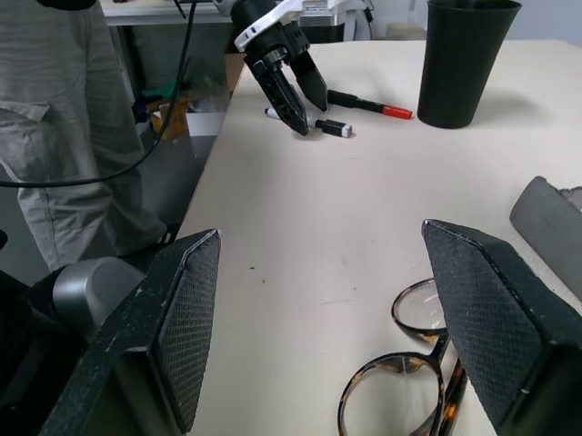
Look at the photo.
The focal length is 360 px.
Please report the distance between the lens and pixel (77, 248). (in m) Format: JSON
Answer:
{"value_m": 0.946}
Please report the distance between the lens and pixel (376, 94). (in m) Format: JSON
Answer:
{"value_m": 0.471}
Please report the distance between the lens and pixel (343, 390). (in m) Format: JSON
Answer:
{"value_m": 0.175}
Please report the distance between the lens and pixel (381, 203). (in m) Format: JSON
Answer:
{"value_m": 0.290}
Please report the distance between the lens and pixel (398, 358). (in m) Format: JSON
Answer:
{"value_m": 0.183}
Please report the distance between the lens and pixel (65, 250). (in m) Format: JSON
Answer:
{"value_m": 0.937}
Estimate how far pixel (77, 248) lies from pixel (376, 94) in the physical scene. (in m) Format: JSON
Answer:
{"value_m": 0.850}
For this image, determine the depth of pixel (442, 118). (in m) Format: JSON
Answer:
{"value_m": 0.383}
